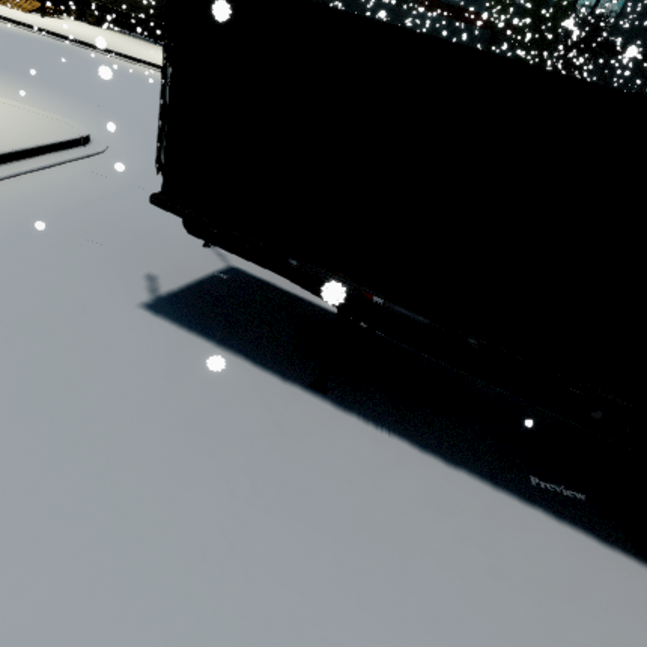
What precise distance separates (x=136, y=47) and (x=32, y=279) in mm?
29545

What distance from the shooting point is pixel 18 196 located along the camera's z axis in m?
8.26

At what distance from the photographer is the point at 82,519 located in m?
3.48

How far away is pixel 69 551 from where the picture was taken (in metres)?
3.24

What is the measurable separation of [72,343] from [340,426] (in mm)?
3116

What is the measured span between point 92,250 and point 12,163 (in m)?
3.68

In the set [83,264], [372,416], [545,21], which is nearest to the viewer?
[372,416]

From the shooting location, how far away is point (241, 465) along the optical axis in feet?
14.3

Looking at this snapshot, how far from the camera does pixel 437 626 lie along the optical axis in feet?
11.5

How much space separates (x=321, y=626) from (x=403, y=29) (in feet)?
15.3

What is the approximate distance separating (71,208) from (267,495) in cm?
671

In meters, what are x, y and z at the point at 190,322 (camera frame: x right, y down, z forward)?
(-1.75, 0.03, 6.27)

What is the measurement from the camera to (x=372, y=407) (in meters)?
5.73

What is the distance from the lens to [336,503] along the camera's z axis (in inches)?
169

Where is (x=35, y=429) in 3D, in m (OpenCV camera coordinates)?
(-2.54, 0.96, 4.09)

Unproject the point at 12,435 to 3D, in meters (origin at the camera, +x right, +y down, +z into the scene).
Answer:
(-2.67, 0.98, 3.97)

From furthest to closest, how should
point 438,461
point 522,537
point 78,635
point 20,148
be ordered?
point 20,148
point 438,461
point 522,537
point 78,635

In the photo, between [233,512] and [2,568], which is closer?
[2,568]

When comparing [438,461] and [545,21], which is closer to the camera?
[438,461]

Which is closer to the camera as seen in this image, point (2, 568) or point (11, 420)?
point (2, 568)

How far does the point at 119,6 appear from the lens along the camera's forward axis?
3709cm

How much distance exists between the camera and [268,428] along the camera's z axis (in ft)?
16.2

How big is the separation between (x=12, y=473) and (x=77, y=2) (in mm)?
40971
